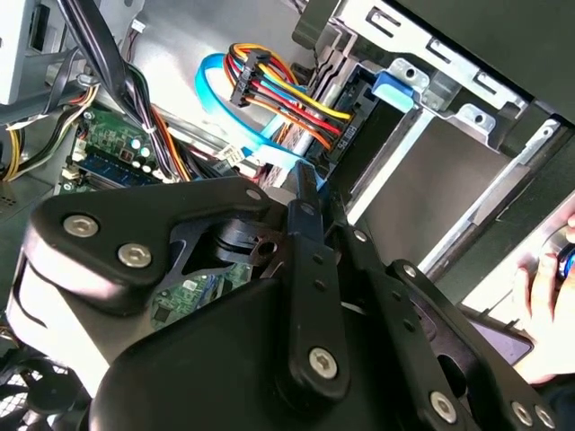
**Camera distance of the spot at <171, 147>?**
24.5 cm

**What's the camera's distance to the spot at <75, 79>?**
24.8 cm

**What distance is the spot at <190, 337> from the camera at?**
6.6 cm

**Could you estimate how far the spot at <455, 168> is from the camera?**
21.1 cm

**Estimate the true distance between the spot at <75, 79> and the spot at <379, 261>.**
24.8 cm

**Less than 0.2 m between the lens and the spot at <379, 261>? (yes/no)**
yes

